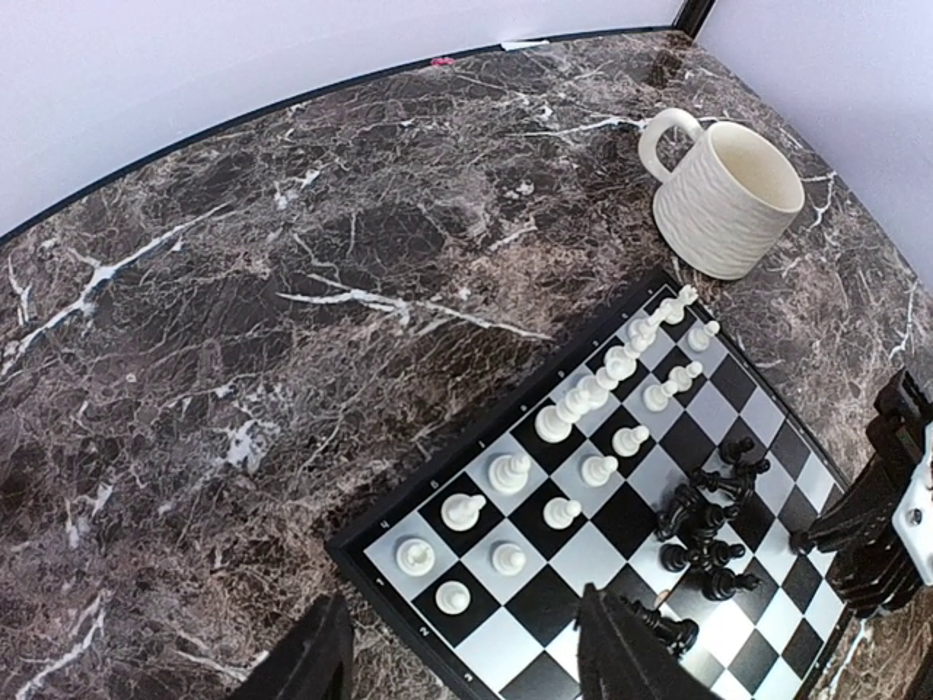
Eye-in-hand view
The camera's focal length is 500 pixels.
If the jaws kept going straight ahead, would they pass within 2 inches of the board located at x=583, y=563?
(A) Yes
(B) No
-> (B)
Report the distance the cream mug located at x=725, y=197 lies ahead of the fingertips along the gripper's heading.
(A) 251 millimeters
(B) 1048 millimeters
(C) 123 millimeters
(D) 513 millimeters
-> (A)
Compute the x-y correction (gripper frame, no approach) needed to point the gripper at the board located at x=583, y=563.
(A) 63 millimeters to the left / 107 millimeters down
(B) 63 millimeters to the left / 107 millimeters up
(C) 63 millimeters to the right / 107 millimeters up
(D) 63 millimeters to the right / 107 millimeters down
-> (D)
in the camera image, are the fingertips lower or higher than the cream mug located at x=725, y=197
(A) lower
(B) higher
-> (A)
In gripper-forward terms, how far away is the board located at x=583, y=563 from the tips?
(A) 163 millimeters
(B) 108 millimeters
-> (B)
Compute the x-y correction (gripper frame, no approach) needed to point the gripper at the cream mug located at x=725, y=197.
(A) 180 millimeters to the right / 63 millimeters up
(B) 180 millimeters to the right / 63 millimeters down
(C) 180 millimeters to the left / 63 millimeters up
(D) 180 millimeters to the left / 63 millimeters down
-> (A)
